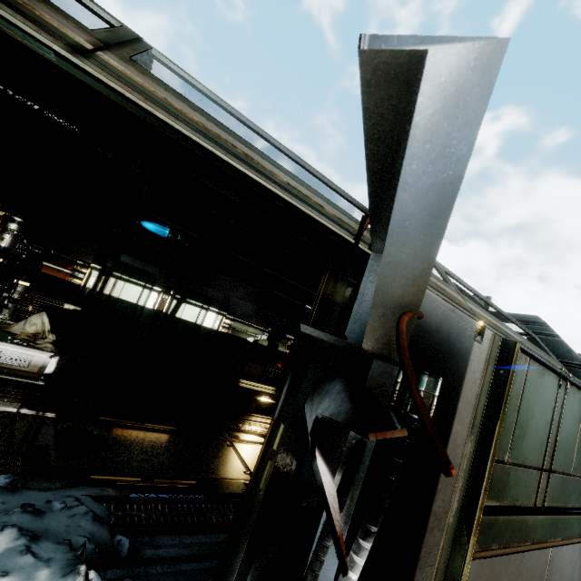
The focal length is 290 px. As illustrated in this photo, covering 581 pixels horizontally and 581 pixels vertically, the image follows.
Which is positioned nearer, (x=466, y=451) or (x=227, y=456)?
(x=466, y=451)

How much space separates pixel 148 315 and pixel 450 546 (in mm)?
8490

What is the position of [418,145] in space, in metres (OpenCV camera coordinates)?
(0.30, -0.34, 0.68)

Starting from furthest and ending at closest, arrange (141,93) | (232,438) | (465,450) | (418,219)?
(232,438), (465,450), (141,93), (418,219)

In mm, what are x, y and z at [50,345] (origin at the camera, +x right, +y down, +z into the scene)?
(-5386, 1232, 6516)

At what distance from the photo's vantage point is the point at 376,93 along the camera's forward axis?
759mm

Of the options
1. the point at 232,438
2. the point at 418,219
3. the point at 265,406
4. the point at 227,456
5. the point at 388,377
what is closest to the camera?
the point at 418,219

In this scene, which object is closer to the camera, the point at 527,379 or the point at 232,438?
the point at 527,379

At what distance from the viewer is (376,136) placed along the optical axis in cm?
90

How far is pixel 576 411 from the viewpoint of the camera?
343 centimetres

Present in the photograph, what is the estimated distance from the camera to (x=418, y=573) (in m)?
2.24

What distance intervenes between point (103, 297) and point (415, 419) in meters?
9.13

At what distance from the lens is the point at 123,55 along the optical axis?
5.17ft

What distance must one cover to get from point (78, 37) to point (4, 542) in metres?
3.17

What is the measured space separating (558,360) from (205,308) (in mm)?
8746

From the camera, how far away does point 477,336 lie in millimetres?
2521

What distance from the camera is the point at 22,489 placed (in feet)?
10.0

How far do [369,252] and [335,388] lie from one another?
1106 mm

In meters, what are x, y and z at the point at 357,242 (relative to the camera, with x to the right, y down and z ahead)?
(0.30, -0.21, 1.31)

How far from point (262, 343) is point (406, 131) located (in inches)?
400

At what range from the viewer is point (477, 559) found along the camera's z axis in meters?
2.40

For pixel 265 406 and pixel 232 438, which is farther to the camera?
pixel 265 406

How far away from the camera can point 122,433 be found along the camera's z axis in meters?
4.89
